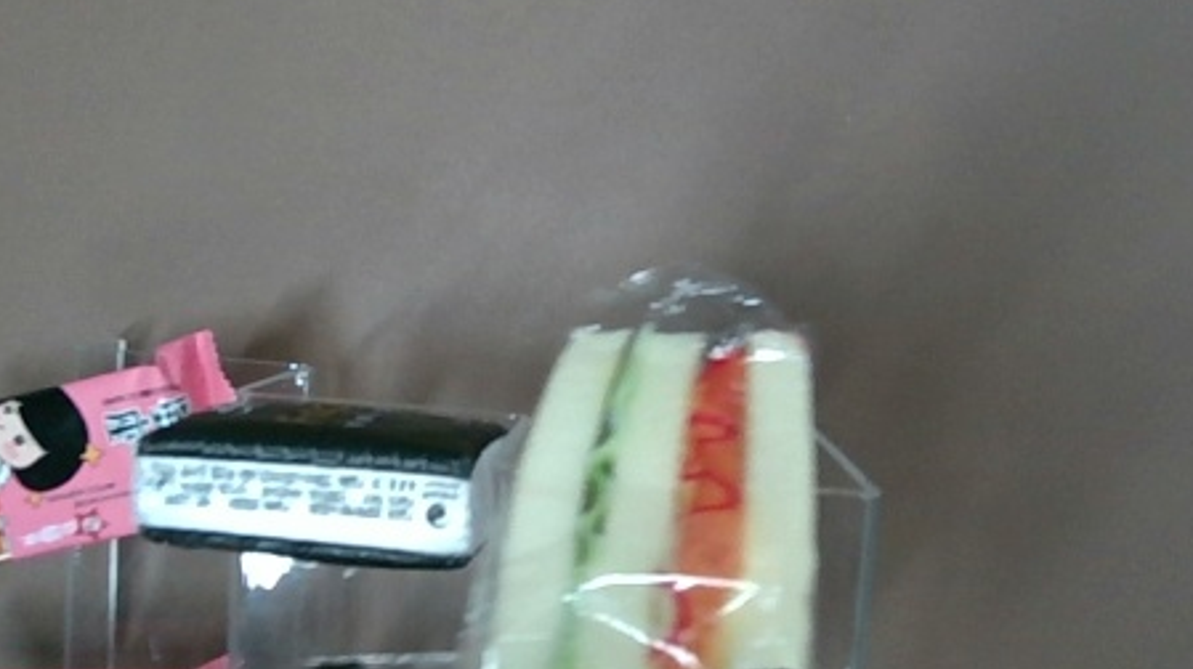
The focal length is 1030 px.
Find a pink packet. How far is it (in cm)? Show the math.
Position in the image: (22, 476)
Edge pixels: (45, 387), (84, 542)
Span in pixels = sqrt((84 - 45)^2 + (542 - 387)^2) = 160 px
Actual span ≈ 4.8 cm
Depth = focal length * actual span / span in pixels = 1030 * 4.8 / 160 = 30.9 cm
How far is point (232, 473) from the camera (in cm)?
22.1
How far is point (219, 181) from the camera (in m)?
0.361
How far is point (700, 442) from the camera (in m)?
0.173
